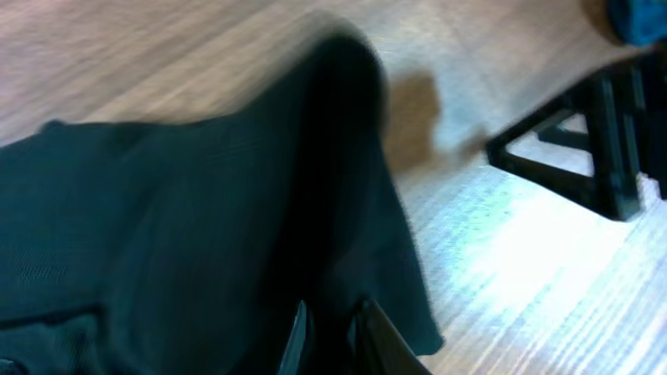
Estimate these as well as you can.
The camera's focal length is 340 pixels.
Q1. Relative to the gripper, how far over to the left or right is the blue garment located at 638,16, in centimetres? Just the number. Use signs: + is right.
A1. 25.8

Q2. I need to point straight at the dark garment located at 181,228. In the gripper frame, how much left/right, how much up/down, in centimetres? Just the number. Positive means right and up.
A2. [-8.0, -2.5]

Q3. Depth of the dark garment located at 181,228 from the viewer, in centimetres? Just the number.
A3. 17.8

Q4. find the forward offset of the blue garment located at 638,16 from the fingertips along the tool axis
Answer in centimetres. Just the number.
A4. 25.0

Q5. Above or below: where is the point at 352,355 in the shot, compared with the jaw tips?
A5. below

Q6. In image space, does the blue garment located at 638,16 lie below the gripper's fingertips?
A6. no

